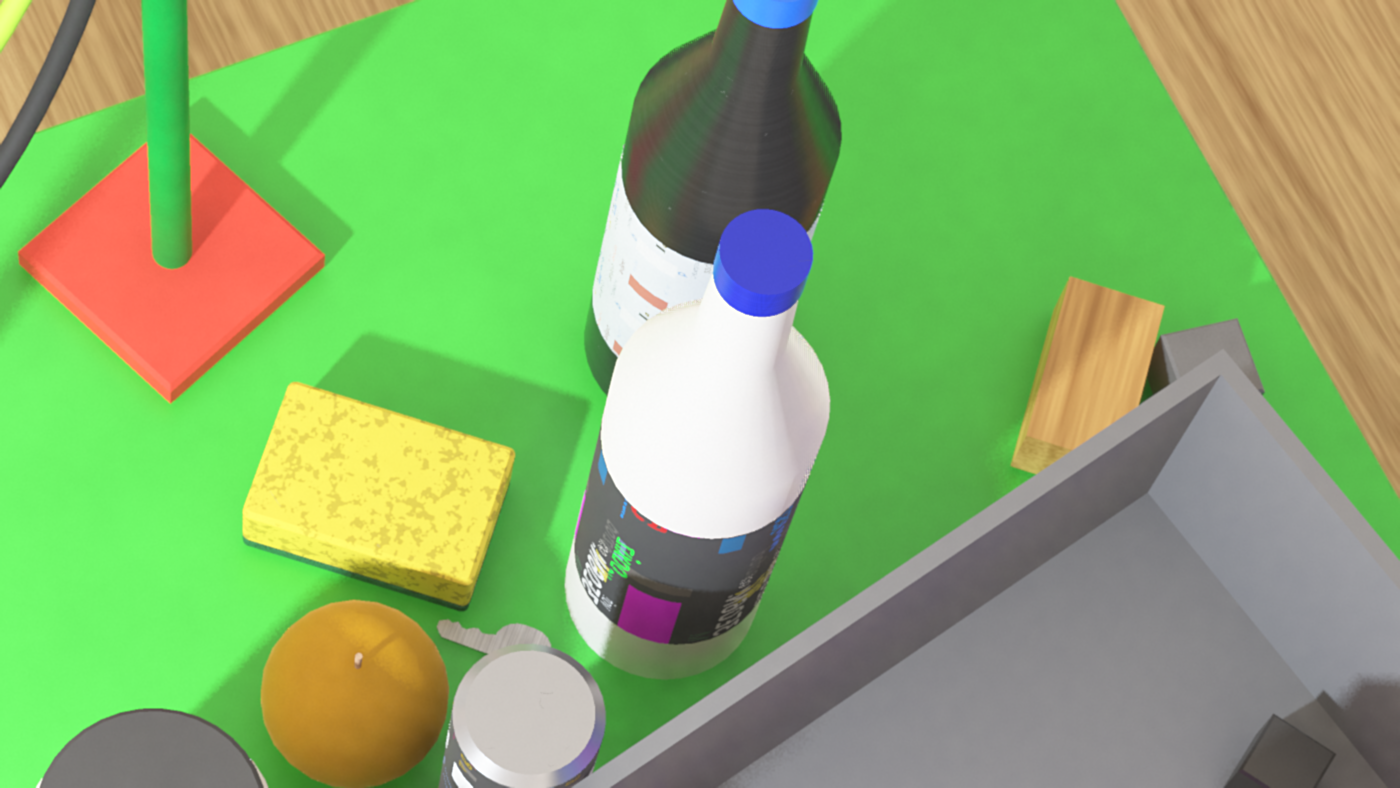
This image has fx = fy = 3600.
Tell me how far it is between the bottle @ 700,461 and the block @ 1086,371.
About 0.27 metres

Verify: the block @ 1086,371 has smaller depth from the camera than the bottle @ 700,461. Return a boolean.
False

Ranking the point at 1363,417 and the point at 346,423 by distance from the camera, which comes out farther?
The point at 1363,417

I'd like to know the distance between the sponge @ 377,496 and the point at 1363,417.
About 1.12 metres

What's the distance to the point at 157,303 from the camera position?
About 1.42 metres

